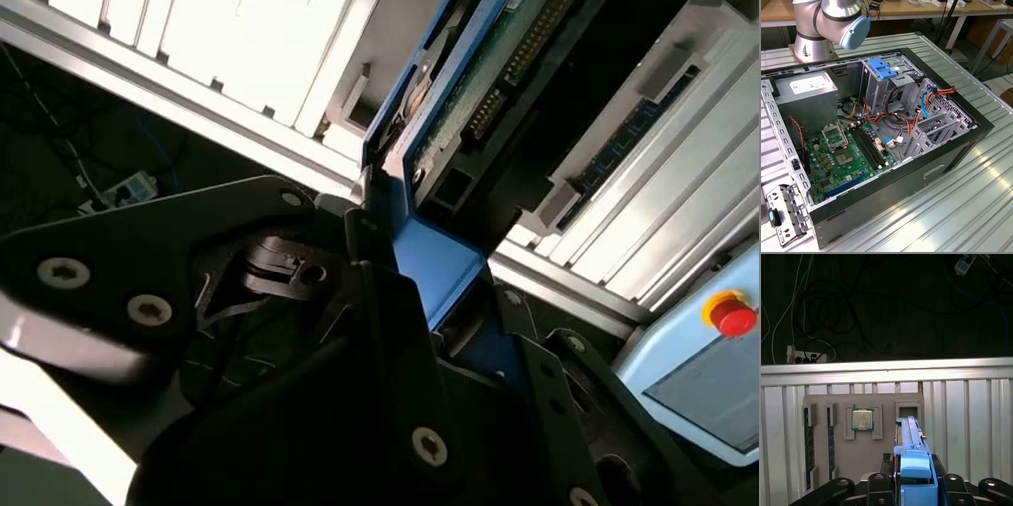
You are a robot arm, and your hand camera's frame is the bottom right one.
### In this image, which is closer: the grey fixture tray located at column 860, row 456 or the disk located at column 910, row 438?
the disk

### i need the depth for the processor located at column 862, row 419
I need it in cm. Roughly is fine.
35 cm

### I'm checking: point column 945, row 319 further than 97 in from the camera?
no

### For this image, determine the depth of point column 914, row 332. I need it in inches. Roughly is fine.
47 in

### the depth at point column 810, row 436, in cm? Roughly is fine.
35 cm

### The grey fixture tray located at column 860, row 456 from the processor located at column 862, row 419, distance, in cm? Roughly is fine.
7 cm

